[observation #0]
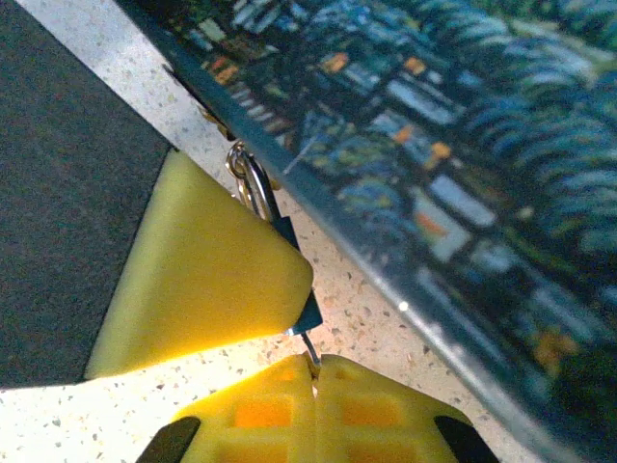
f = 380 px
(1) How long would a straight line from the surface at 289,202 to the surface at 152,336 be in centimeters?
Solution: My estimate is 10.0 cm.
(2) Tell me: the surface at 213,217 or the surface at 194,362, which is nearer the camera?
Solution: The surface at 213,217 is closest.
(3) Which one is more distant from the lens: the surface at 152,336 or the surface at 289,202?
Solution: That's the surface at 289,202.
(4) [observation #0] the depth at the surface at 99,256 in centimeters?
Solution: I'd say 4.6 cm.
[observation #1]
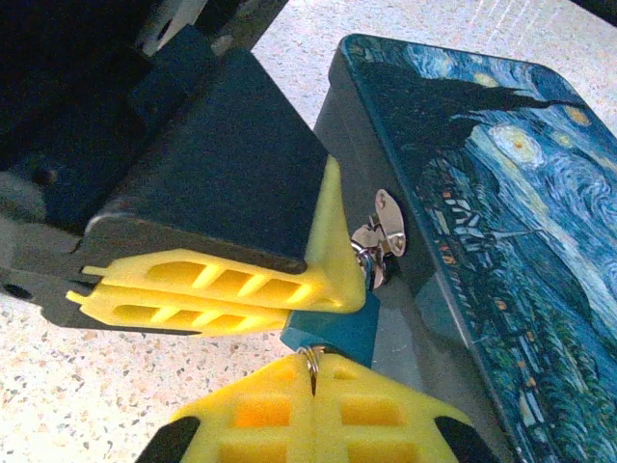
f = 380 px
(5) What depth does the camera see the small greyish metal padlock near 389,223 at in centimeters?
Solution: 12.7 cm or so.
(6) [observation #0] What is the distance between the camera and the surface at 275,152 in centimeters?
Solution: I'd say 5.7 cm.
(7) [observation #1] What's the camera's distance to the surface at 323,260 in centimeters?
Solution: 7.6 cm or so.
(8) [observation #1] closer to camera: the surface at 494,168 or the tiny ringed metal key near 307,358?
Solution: The closer one is the tiny ringed metal key near 307,358.
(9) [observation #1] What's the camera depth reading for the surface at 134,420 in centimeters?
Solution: Estimated at 15.4 cm.
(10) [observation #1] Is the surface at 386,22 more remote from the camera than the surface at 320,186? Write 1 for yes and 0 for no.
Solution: 1
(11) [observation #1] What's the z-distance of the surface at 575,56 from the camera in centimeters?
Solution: Looks like 35.0 cm.
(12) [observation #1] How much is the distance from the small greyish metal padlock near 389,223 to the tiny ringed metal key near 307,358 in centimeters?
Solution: Best guess: 5.8 cm.
